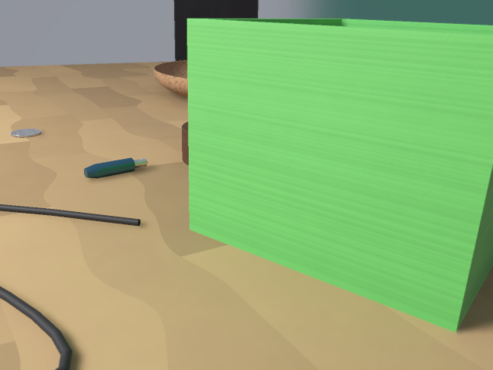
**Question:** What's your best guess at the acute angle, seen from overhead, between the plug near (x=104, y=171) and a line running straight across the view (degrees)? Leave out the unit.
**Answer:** 39

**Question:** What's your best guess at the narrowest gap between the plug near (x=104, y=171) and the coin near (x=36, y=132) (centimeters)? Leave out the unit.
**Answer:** 12.4

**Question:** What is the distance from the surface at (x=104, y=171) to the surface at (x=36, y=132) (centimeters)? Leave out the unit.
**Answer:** 14.1

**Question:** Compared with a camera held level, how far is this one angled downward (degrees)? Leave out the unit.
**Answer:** 20

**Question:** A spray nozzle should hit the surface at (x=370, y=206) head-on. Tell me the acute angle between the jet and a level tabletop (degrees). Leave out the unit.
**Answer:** 0

